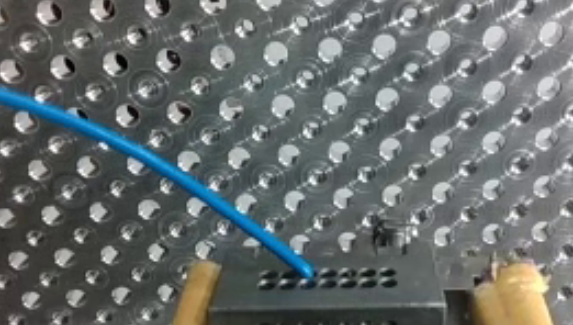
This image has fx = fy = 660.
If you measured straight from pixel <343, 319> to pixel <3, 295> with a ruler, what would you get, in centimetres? 22.5 cm
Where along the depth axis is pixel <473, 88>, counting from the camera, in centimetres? 24.5 cm
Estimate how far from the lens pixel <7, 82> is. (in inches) 10.4 in
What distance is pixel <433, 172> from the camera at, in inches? 10.2 in
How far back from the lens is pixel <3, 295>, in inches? 11.9 in
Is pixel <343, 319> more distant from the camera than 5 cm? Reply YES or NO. YES
